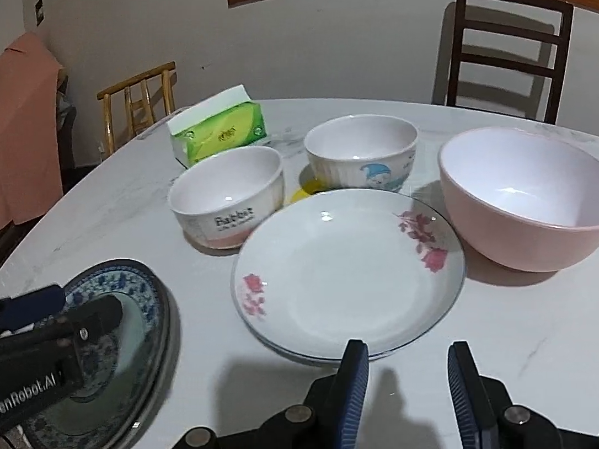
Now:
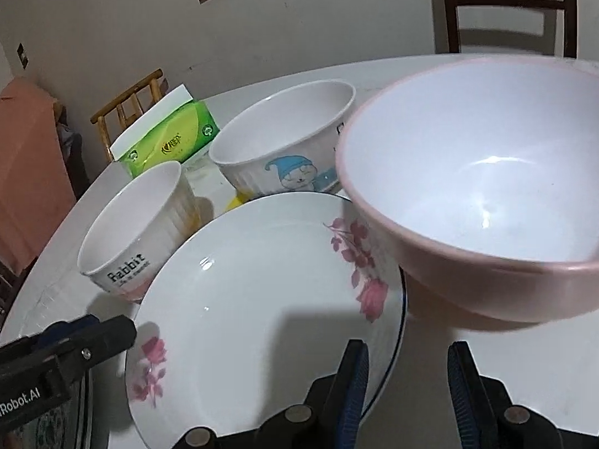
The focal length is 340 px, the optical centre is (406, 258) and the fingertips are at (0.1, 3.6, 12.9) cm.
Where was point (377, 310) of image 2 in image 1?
[439, 265]
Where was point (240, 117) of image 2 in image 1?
[324, 126]
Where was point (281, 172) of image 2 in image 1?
[370, 174]
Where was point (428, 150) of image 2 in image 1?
[472, 178]
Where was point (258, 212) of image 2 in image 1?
[345, 198]
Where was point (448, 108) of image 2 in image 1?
[485, 154]
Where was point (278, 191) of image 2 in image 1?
[361, 186]
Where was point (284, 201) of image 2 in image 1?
[367, 194]
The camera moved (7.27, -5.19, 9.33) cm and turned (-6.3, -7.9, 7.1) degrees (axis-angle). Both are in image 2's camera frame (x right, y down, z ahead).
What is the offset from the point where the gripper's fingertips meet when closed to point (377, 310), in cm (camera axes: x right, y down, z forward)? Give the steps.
Same point in image 1: (439, 265)
Lens distortion: small
Corrected for the turn = (439, 265) rotated by (6.3, 7.9, -7.1) degrees = (486, 220)
Shift in x = 486 − 377 = 109 px
Pixels from centre = 486 − 406 = 80 px
Depth = (focal length × move right − pixels from centre × move ahead) / shift = (340 × 7.27 − 80 × 9.33) / 109 = (2471.8 − 746.4) / 109 = 1725.4 / 109 = 15.8 cm
Right of the camera = (x − centre x) × depth / focal length = (377 − 406) × 15.8 / 340 = -1.3 cm
Down from the camera = (y − centre y) × depth / focal length = (310 − 258) × 15.8 / 340 = 2.4 cm
From the fingertips = (right, down, depth) − fingertips = (-1.3, 2.4, 15.8) − (0.1, 3.6, 12.9) = (-1.4, -1.2, 2.9) cm
Between the fingers? no
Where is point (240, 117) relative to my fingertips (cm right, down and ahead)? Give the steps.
Same point in image 1: (324, 126)
Lens distortion: too large to triangulate
Estimated depth ≈ 23.7 cm
Right of the camera ≈ -13.6 cm
Down from the camera ≈ -11.6 cm
From the fingertips = (right, down, depth) − fingertips = (-13.6, -11.6, 23.7) − (0.1, 3.6, 12.9) = (-13.7, -15.2, 10.8) cm
Between the fingers? no
